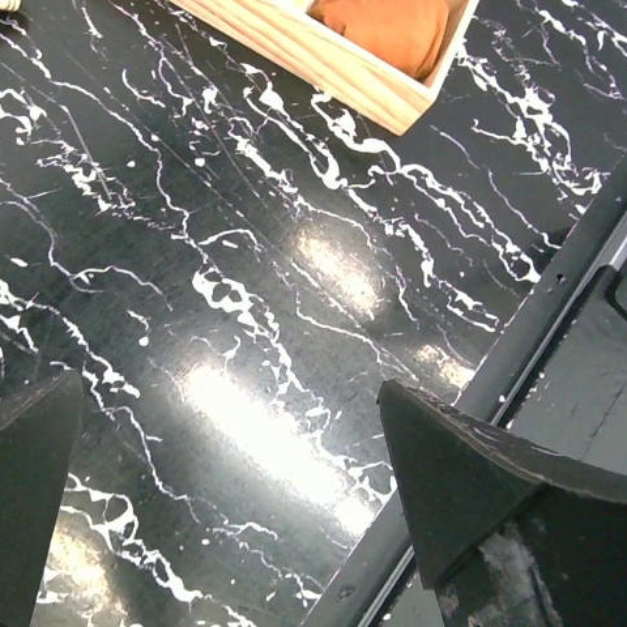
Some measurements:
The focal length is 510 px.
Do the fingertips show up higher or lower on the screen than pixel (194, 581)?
In the picture, the fingertips appear higher than pixel (194, 581).
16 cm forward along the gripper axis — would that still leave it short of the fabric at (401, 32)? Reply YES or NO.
YES
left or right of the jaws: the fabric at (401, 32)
Going by the photo, right.
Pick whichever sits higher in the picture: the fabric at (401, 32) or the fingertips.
In the picture, the fabric at (401, 32) appears higher than the fingertips.
